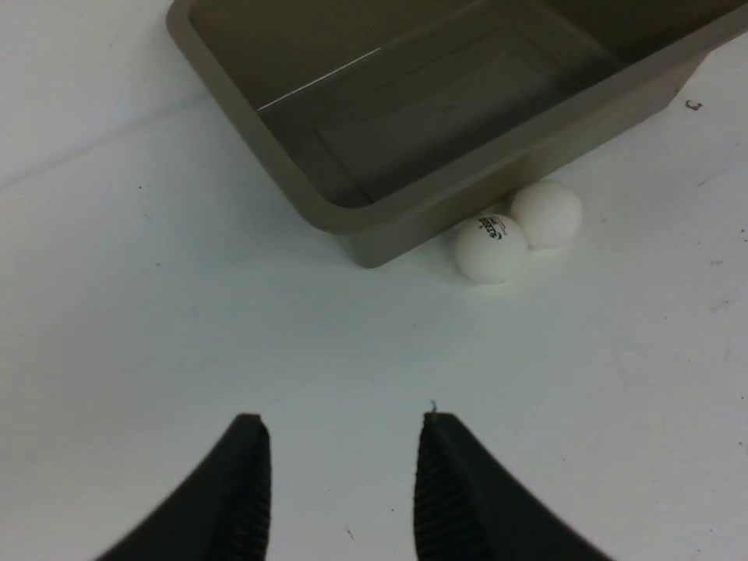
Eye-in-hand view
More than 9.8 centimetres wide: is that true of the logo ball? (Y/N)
N
